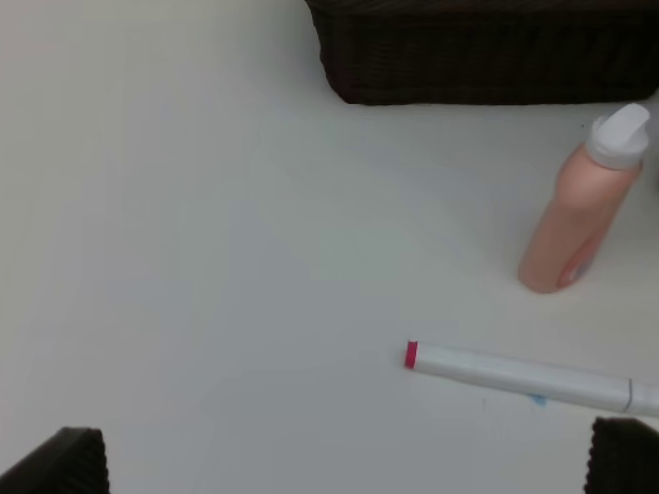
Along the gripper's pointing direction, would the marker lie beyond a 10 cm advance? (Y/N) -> Y
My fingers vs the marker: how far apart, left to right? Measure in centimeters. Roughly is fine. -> 12 to the right
